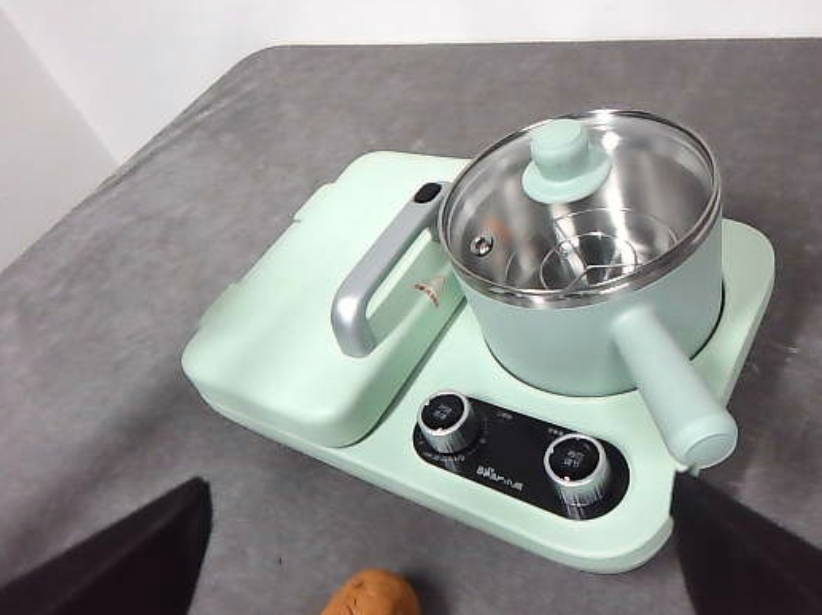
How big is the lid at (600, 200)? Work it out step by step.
Real size ≈ 14.9 cm
Opposite edges: (449, 251), (713, 163)
Size in the image = √((713 - 449)² + (251 - 163)²) = 278 px
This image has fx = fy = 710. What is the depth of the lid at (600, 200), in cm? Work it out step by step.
Distance from the camera = focal length × real size / size in the image = 710 × 14.9 / 278 = 38.1 cm
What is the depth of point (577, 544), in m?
0.366
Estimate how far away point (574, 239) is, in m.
0.416
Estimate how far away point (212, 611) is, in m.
0.468
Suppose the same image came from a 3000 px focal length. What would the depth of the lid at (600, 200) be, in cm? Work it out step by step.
Distance from the camera = focal length × real size / size in the image = 3000 × 14.9 / 278 = 160.8 cm
